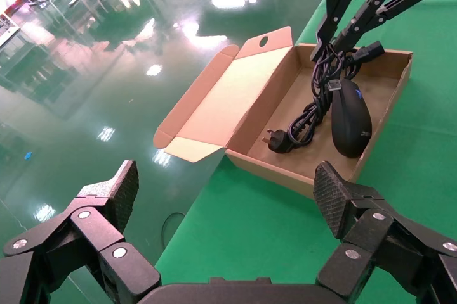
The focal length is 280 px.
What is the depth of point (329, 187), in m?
0.138
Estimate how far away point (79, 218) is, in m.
0.105
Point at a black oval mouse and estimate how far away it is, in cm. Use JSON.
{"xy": [350, 117], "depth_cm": 33.6}
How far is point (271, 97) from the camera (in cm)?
46.7
